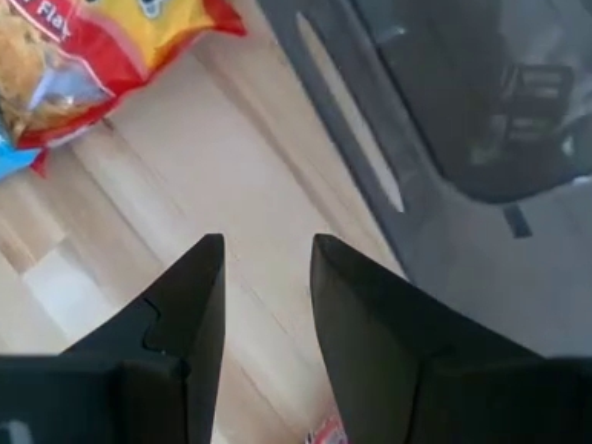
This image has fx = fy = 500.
If I want the fingers aimed exactly at the dark-grey bin at column 493, row 62, how do I shift them without going forward? Answer in cm. Answer: 7.9 cm right / 3.2 cm up
how far ahead along the gripper direction is the dark-grey bin at column 493, row 62
Answer in cm. Answer: 7.1 cm
